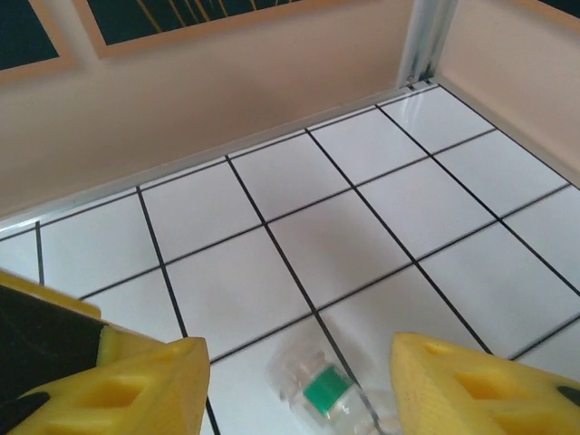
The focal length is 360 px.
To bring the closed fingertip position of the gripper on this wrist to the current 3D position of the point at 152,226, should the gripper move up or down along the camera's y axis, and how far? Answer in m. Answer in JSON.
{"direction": "up", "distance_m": 0.030}

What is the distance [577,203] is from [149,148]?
0.45 m

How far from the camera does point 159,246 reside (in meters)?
0.33

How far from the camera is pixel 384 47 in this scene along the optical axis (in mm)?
484

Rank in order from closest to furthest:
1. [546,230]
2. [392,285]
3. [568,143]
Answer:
[392,285]
[546,230]
[568,143]

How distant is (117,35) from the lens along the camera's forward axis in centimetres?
33.7

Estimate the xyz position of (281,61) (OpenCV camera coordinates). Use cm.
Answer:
(-1.0, -19.1, 42.5)

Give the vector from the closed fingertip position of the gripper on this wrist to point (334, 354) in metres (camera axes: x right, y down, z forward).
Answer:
(0.032, 0.066, 0.176)

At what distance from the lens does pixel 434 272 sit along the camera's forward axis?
30.8 centimetres

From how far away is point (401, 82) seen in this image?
52.7 centimetres

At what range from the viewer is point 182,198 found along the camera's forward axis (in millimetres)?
366

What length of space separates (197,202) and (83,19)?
191 millimetres

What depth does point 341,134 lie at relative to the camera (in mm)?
419

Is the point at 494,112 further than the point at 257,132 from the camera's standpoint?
Yes

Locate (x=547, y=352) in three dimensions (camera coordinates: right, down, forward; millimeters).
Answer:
(193, 98, 264)

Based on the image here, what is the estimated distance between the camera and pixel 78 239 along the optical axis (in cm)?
33.8

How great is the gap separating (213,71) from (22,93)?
0.18 metres

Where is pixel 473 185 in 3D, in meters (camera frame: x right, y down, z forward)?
(0.189, -0.037, 0.366)

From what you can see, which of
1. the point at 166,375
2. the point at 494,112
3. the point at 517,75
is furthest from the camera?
the point at 494,112

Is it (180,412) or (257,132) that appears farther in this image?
(257,132)

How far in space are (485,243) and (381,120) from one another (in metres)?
0.19

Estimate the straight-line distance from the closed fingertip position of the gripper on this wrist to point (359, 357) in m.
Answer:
0.19

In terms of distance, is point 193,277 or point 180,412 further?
point 193,277

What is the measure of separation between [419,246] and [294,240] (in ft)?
0.37

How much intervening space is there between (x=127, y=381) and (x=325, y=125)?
0.40 meters

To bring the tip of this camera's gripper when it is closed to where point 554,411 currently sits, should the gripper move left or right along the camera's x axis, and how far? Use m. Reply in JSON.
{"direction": "right", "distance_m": 0.040}

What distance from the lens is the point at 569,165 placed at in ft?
1.25
